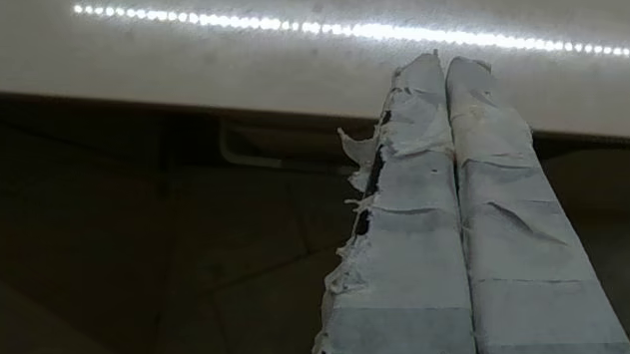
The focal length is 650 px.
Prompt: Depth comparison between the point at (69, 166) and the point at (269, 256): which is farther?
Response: The point at (269, 256).

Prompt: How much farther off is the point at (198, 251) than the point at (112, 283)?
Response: Approximately 282 millimeters.

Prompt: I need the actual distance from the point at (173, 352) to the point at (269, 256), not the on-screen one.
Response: Approximately 226 millimeters.

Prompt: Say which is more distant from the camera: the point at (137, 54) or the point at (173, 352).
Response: The point at (173, 352).

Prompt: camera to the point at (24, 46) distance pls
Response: Approximately 278 millimeters.

